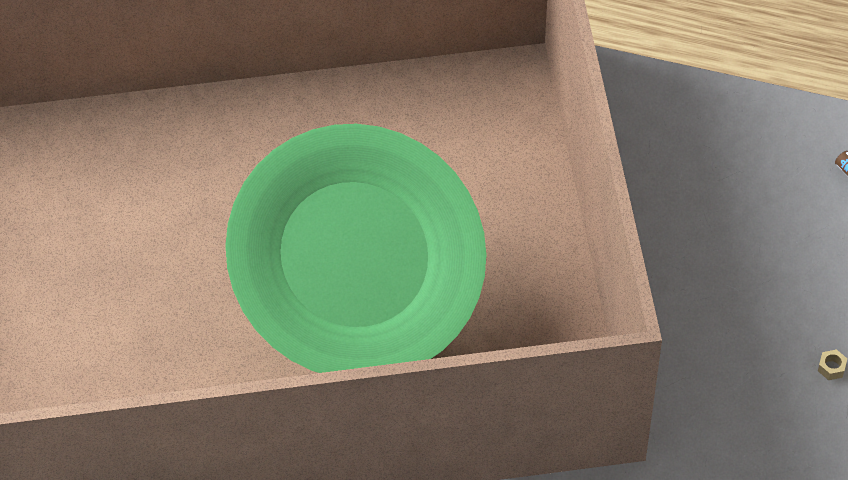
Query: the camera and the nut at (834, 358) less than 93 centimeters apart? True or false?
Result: False.
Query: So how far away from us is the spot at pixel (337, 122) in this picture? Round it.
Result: 215 centimeters.
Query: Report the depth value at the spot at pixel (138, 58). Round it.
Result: 213 centimeters.
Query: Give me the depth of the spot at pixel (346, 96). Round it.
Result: 217 centimeters.
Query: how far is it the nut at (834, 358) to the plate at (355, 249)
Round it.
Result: 37 centimeters.
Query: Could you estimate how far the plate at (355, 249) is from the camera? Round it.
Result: 197 centimeters.
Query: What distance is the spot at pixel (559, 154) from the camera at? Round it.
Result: 213 centimeters.
